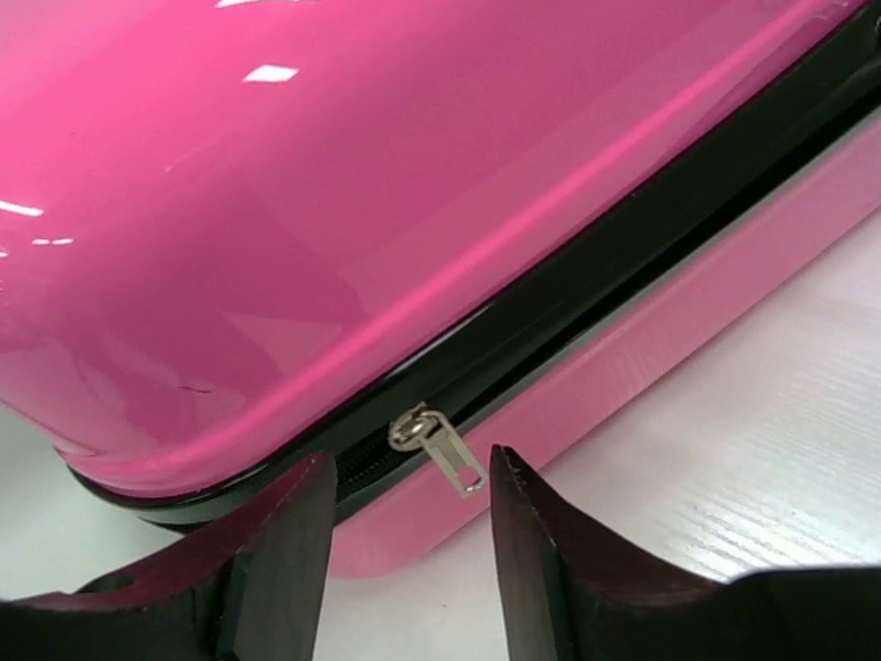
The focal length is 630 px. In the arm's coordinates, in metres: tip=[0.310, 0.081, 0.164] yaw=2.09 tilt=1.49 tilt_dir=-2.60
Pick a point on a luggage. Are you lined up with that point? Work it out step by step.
Luggage: pixel (246, 233)
Going straight down, the gripper lands at: (525, 616)
Error right in the image ≈ -0.024 m
Error up in the image ≈ 0.035 m
Image right, in the arm's axes = (cos(yaw), sin(yaw)) = (cos(2.09), sin(2.09)) = (-0.496, 0.868)
Image up, in the arm's axes = (-sin(yaw), cos(yaw)) = (-0.868, -0.496)
Move = error right × image right + error up × image up = -0.024 × (-0.496, 0.868) + 0.035 × (-0.868, -0.496) = (-0.018, -0.038) m
Goal = tip + move = (0.310, 0.081) + (-0.018, -0.038) = (0.292, 0.043) m
Length of the move = √((-0.018)² + (-0.038)²) = 0.042 m
Lined up (within 0.02 m)? 0.042 ≥ 0.02, so no
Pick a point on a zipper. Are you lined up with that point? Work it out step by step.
Zipper: pixel (422, 427)
Going straight down, the gripper lands at: (525, 616)
Error right in the image ≈ -0.005 m
Error up in the image ≈ 0.023 m
Image right, in the arm's axes = (cos(yaw), sin(yaw)) = (cos(2.09), sin(2.09)) = (-0.496, 0.868)
Image up, in the arm's axes = (-sin(yaw), cos(yaw)) = (-0.868, -0.496)
Move = error right × image right + error up × image up = -0.005 × (-0.496, 0.868) + 0.023 × (-0.868, -0.496) = (-0.017, -0.016) m
Goal = tip + move = (0.310, 0.081) + (-0.017, -0.016) = (0.293, 0.065) m
Length of the move = √((-0.017)² + (-0.016)²) = 0.023 m
Lined up (within 0.02 m)? 0.023 ≥ 0.02, so no
